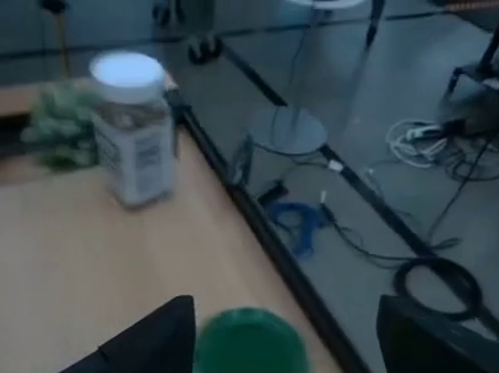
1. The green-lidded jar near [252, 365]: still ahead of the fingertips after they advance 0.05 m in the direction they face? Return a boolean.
false
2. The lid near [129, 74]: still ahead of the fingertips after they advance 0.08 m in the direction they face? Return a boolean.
true
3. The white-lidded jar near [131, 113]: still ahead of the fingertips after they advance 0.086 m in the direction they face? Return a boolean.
true
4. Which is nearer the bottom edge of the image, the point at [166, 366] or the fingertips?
the point at [166, 366]
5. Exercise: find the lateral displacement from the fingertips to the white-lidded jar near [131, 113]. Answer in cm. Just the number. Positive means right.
-8.4
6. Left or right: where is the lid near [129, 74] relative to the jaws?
left
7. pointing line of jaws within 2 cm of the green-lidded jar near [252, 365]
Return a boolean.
false
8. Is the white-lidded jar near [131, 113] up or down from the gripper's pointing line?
up
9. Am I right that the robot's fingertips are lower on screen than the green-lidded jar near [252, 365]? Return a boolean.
false
